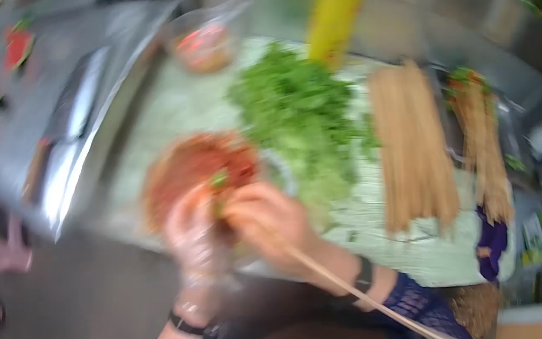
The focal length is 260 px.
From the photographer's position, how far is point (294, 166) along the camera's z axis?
43.9 cm

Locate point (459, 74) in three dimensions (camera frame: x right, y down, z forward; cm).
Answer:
(50.9, -24.5, 52.0)

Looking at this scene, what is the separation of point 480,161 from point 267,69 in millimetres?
508

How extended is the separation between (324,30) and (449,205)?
1.457 ft

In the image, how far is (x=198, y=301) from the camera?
0.289 meters

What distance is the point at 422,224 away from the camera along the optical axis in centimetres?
43.2

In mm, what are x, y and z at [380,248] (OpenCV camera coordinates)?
(195, 144, 420)

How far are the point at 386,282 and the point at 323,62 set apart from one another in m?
0.425

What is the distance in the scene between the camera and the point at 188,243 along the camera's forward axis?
11.29 inches

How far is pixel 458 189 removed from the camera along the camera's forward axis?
44.8 centimetres

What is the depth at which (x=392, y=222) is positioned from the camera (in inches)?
17.06

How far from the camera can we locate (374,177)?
467mm

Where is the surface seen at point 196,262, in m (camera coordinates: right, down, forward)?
(-0.088, 0.111, 0.284)

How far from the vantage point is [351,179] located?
45.6cm

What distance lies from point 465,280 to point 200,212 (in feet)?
1.762

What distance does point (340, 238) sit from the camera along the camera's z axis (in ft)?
1.377

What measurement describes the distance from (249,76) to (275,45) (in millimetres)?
109
